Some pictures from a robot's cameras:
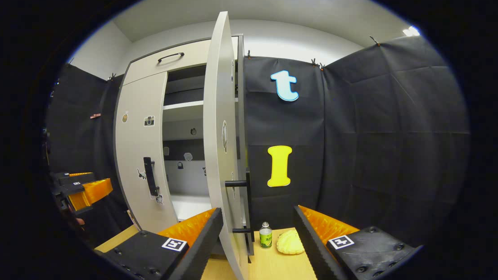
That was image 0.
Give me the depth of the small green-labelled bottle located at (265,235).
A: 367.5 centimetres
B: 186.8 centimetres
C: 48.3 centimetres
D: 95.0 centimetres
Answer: C
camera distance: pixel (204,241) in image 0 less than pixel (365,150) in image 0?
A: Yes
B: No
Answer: A
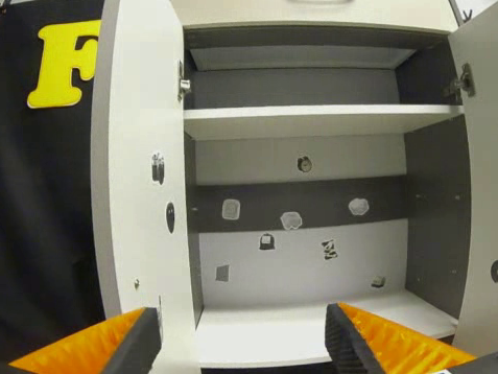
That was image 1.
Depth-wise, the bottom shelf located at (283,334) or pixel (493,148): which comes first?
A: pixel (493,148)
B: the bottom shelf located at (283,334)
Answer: A
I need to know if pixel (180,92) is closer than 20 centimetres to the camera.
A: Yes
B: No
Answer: A
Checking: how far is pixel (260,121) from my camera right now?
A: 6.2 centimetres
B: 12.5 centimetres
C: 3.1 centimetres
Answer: B
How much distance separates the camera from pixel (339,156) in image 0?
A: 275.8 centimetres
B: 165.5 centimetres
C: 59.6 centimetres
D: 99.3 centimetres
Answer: C
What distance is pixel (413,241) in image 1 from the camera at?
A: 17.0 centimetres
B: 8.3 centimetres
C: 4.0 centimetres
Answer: A
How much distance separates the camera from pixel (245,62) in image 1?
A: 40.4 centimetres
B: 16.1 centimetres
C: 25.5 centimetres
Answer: B
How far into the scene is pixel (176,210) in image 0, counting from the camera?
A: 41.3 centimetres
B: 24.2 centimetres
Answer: A
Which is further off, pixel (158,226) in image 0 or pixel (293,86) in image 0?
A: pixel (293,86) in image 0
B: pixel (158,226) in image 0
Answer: A
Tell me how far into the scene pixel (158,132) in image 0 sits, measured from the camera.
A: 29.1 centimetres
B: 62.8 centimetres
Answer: A
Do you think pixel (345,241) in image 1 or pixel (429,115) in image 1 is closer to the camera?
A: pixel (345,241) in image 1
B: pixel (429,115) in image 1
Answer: B
